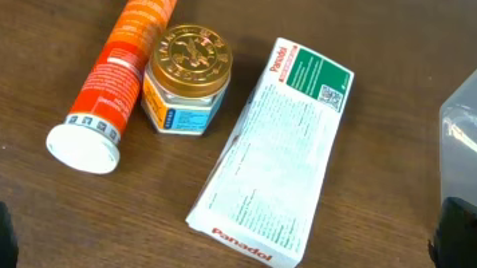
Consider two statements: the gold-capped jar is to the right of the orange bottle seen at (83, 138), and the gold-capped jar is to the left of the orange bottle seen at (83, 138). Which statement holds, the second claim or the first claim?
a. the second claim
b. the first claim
b. the first claim
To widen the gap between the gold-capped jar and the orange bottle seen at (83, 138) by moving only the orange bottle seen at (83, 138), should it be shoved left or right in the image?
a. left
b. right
a. left
